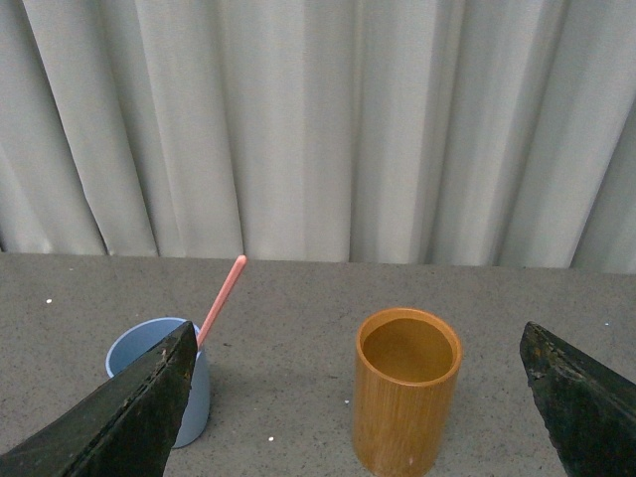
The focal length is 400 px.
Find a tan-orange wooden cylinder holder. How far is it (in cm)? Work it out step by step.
Location: (405, 392)
Edge pixels: (354, 390), (453, 394)
Apparent size = √((453 − 354)² + (394 − 390)²) = 99 px
True size ≈ 7.5 cm
Distance from the camera = focal length × true size ÷ apparent size = 400 × 7.5 ÷ 99 = 30.3 cm
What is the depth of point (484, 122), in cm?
54.5
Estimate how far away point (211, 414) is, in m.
0.40
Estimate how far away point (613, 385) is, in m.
0.07
